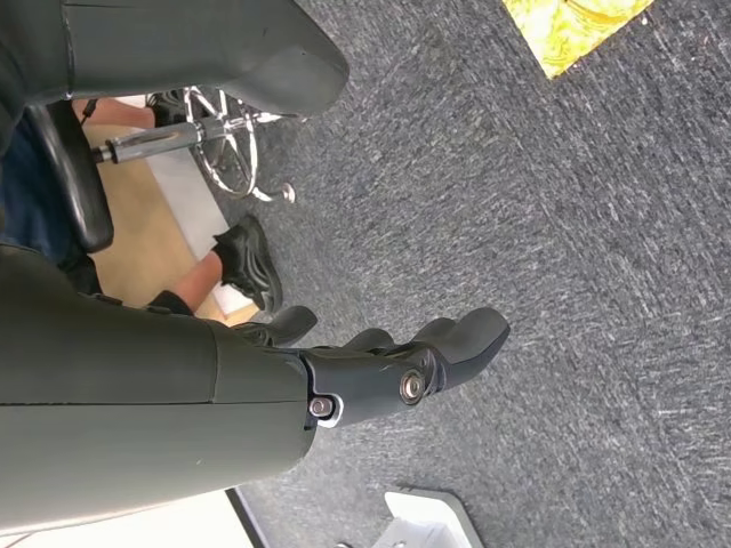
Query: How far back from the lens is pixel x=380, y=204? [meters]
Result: 1.147 meters
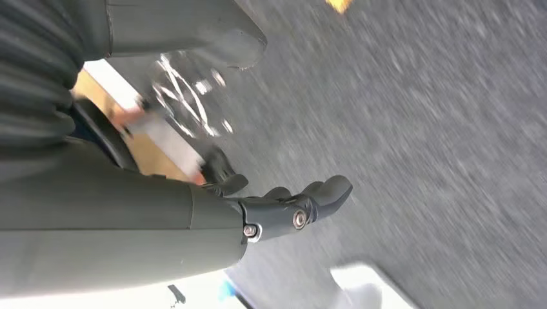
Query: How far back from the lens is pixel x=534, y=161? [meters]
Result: 0.695 meters
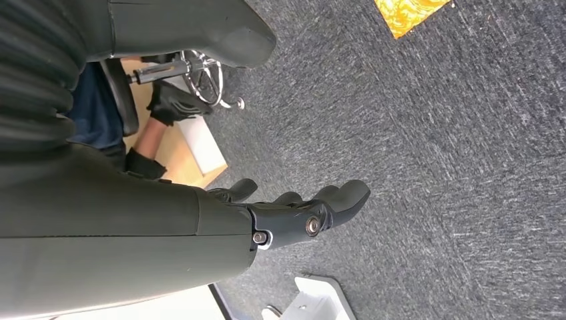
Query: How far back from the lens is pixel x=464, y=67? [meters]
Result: 0.636 meters
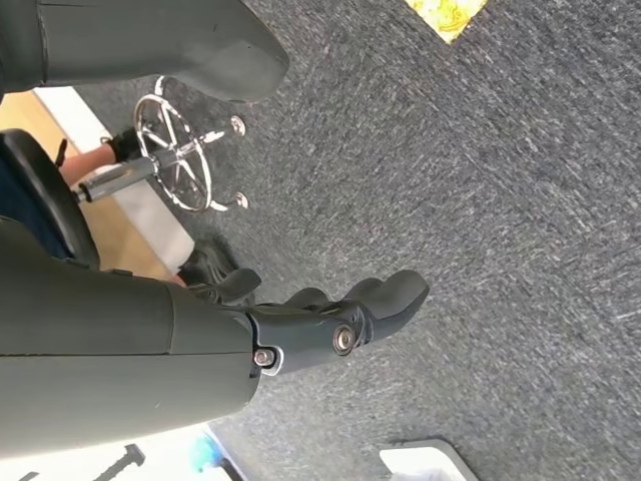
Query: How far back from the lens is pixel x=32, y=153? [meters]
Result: 0.941 meters
